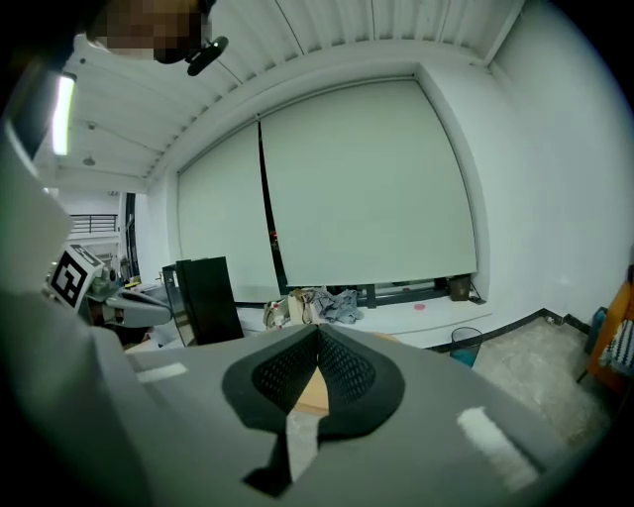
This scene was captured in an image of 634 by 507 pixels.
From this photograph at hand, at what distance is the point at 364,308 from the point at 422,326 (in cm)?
49.0

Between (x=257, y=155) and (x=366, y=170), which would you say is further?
(x=257, y=155)

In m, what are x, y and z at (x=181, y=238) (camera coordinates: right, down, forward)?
(-2.094, -0.187, 1.805)

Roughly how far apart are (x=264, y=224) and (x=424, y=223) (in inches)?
53.42

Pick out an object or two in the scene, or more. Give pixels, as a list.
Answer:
- table [309,393]

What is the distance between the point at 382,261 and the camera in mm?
1104

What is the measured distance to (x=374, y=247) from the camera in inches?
43.85

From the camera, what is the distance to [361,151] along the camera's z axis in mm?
1059

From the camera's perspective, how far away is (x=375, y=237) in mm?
1103

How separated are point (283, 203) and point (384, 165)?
0.915 meters

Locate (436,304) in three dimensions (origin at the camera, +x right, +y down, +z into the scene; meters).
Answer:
(0.950, 0.438, 0.982)

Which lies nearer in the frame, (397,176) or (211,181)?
(397,176)

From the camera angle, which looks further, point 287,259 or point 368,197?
point 287,259

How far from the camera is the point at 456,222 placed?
2.900ft

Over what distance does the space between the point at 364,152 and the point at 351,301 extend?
1237 millimetres

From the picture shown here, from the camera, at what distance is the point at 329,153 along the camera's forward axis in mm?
1138

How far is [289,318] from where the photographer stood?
1212mm

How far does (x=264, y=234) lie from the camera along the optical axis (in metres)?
1.365
